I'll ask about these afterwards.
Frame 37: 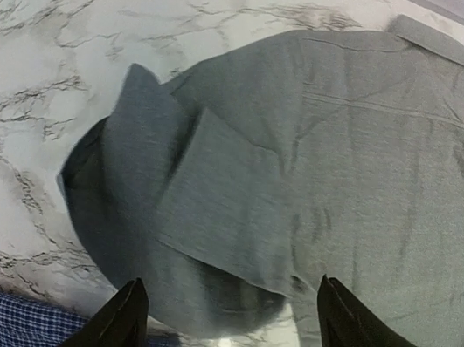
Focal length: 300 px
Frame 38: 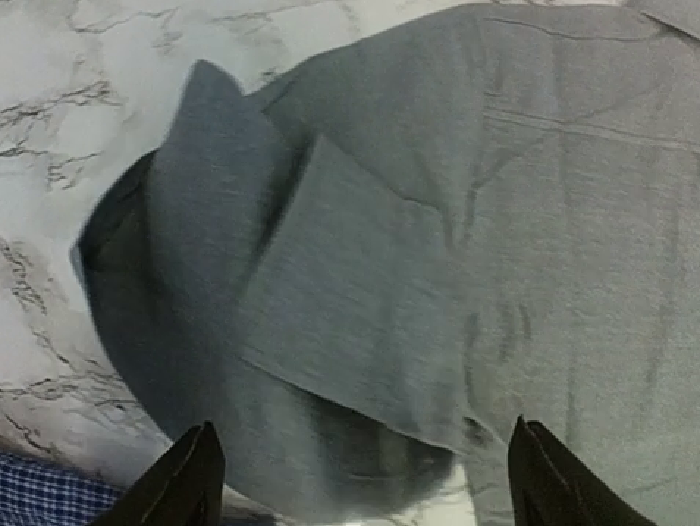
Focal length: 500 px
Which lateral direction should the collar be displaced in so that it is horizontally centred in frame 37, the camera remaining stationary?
left
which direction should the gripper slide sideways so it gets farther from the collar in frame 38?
left
